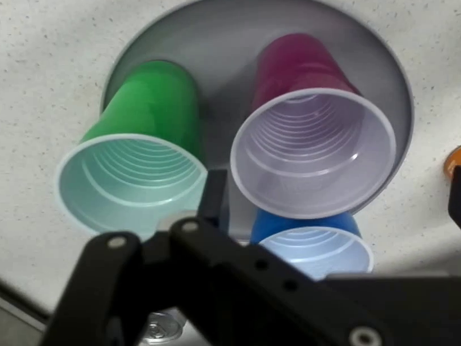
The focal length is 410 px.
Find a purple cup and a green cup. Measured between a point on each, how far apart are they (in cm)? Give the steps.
Purple cup: pixel (315, 144), depth ≈ 30.1 cm
Green cup: pixel (131, 174), depth ≈ 30.5 cm
Offset across the image ≈ 13.7 cm
Depth offset = 30.5 - 30.1 = 0.4 cm
Distance = √(offset across the image² + depth offset²) = √(13.7² + 0.4²) = 13.7 cm
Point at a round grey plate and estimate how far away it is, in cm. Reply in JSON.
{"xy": [211, 36], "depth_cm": 31.1}
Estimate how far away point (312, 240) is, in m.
0.348
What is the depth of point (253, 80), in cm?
33.5
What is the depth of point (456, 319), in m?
0.081
